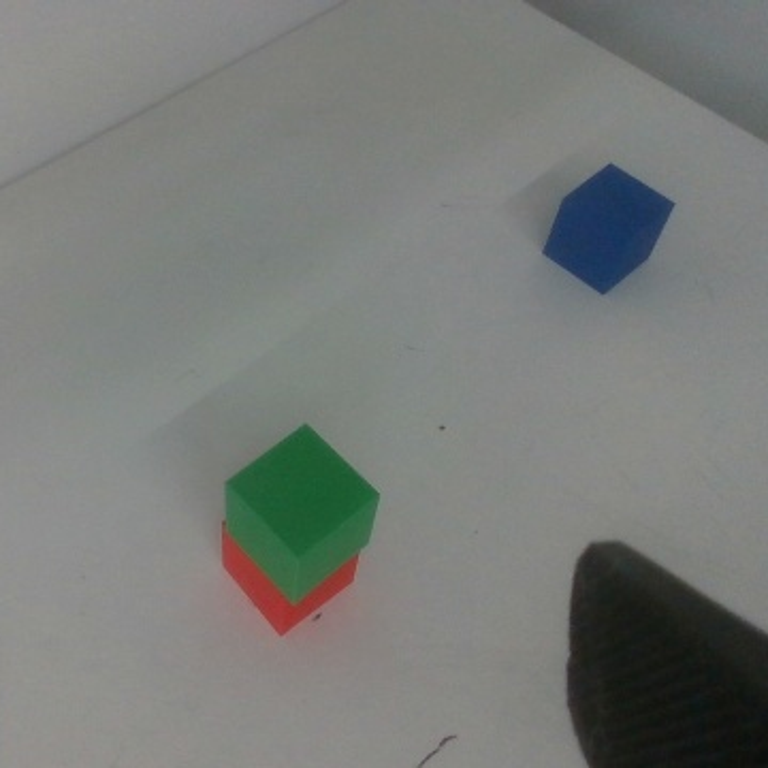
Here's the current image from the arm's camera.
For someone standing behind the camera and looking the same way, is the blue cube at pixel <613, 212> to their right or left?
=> right
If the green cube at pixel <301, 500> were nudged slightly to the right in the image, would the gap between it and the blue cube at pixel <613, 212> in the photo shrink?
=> yes
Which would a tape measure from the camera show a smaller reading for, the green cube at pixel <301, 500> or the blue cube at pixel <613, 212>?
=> the green cube
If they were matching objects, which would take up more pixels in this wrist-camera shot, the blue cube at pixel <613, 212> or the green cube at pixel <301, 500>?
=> the green cube
